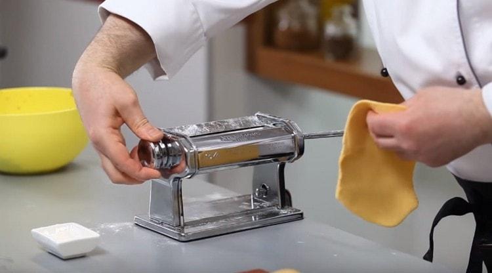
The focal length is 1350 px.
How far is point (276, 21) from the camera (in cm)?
304.1
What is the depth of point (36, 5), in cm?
362.0
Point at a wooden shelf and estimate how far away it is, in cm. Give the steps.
Position in the image: (317, 67)
Endpoints: (248, 45), (401, 98)
Size in the image = sqrt((401 - 248)^2 + (98 - 45)^2) = 162 px
True size ≈ 34.1 cm
Depth = focal length * true size / size in the image = 1350 * 34.1 / 162 = 284.2 cm
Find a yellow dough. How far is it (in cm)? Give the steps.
Position in the image: (373, 172)
Endpoints: (356, 103), (389, 226)
Size in the image = sqrt((389 - 356)^2 + (226 - 103)^2) = 127 px
True size ≈ 15.1 cm
Depth = focal length * true size / size in the image = 1350 * 15.1 / 127 = 160.5 cm
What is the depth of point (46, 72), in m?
3.62
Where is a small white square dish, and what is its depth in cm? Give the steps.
Position in the image: (66, 239)
Endpoints: (32, 235), (98, 242)
Size in the image = sqrt((98 - 32)^2 + (242 - 235)^2) = 66 px
True size ≈ 7.9 cm
Depth = focal length * true size / size in the image = 1350 * 7.9 / 66 = 161.6 cm
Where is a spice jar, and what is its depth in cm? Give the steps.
Position in the image: (340, 33)
Endpoints: (336, 59), (344, 4)
Size in the image = sqrt((344 - 336)^2 + (59 - 4)^2) = 56 px
True size ≈ 11.6 cm
Depth = focal length * true size / size in the image = 1350 * 11.6 / 56 = 279.6 cm
